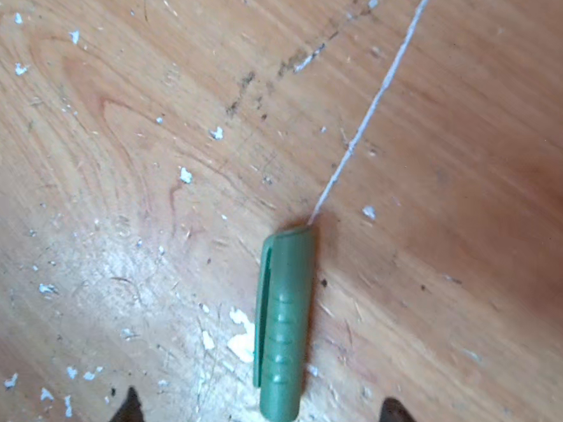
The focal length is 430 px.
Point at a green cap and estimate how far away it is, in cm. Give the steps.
Pixel: (288, 253)
Endpoints: (271, 421), (291, 229)
Size in the image = √((291 − 271)² + (421 − 229)²) = 193 px
True size ≈ 5.7 cm
Depth = focal length × true size ÷ size in the image = 430 × 5.7 ÷ 193 = 12.7 cm
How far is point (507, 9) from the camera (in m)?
0.118
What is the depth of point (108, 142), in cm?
15.8
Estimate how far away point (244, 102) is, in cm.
14.2
